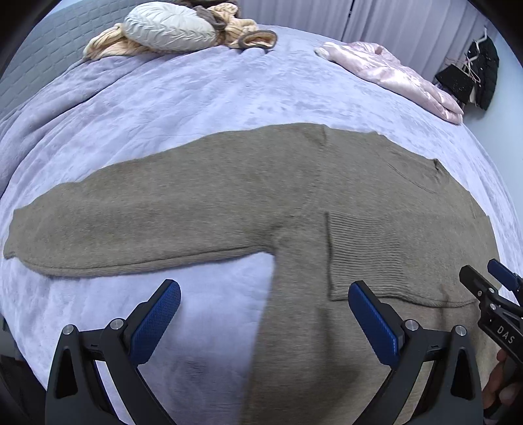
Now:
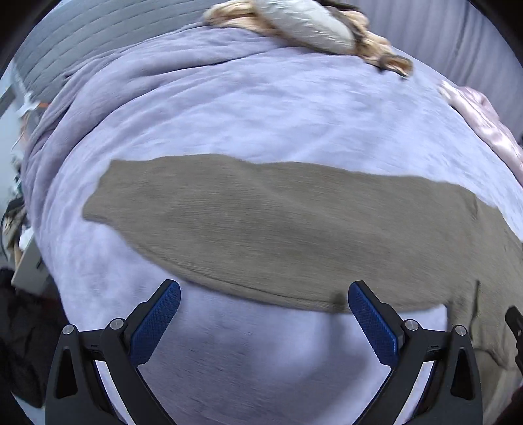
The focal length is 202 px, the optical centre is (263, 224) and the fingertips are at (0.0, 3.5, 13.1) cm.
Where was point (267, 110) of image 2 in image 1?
[101, 133]
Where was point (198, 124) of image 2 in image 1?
[58, 163]
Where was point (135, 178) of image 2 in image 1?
[24, 218]
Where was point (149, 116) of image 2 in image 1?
[33, 167]
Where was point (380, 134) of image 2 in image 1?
[190, 112]
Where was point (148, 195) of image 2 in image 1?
[30, 227]
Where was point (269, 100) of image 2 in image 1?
[107, 122]
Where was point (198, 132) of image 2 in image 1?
[58, 170]
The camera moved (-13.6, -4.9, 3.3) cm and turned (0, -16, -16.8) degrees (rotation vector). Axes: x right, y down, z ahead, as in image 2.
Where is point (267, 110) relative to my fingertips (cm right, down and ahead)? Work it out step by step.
In image 1: (101, 133)
Lens distortion: too large to triangulate
Estimated depth ≈ 23.3 cm
Right of the camera ≈ 0.5 cm
Down from the camera ≈ -14.7 cm
Offset = (right, down, depth) - fingertips = (0.5, -14.7, 23.3) - (0.0, 3.5, 13.1) = (0.5, -18.2, 10.2) cm
Would the fingertips close on that exact spot? no
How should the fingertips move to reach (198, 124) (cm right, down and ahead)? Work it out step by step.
In image 1: (58, 163)
Lens distortion: too large to triangulate
Estimated depth ≈ 21.7 cm
Right of the camera ≈ -8.0 cm
Down from the camera ≈ -12.2 cm
Offset = (right, down, depth) - fingertips = (-8.0, -12.2, 21.7) - (0.0, 3.5, 13.1) = (-8.0, -15.7, 8.6) cm
Would the fingertips close on that exact spot? no
